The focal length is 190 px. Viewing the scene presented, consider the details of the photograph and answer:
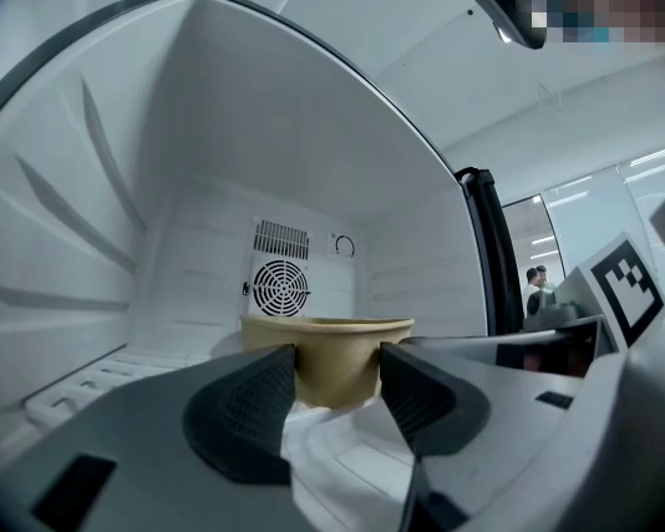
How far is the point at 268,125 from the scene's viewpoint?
153 mm

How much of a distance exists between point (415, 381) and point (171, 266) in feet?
0.822

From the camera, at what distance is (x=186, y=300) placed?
185 millimetres

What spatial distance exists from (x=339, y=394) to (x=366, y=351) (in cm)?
2.7

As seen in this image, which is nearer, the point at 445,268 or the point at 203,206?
the point at 203,206

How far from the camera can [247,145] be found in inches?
6.81

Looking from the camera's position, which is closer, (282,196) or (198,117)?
(198,117)

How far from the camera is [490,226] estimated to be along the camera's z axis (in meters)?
0.220

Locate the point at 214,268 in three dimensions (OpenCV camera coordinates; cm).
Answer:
(-14.6, 0.4, 21.1)

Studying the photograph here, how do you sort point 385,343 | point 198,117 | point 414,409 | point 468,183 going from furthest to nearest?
point 468,183
point 198,117
point 385,343
point 414,409

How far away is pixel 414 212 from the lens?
29.5cm

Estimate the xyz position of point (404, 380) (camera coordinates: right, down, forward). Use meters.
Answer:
(0.030, 0.049, 0.071)

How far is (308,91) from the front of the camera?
0.123 meters

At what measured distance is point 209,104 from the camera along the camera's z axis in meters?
0.117

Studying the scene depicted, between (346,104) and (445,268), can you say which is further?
(445,268)

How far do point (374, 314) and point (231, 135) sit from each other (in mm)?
340

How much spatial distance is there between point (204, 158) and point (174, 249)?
0.114m

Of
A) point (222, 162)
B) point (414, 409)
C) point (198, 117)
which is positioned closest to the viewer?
point (414, 409)

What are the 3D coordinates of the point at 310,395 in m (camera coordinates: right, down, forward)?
(-0.012, 0.070, 0.091)

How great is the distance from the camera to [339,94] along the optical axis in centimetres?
12.6

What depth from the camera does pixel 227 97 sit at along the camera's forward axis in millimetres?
116

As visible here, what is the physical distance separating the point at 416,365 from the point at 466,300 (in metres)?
0.213

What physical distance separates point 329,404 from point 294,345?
0.120 ft
